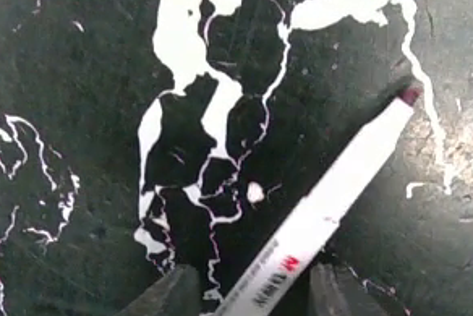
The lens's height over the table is 5.2 in.
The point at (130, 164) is 0.0 in above the table.
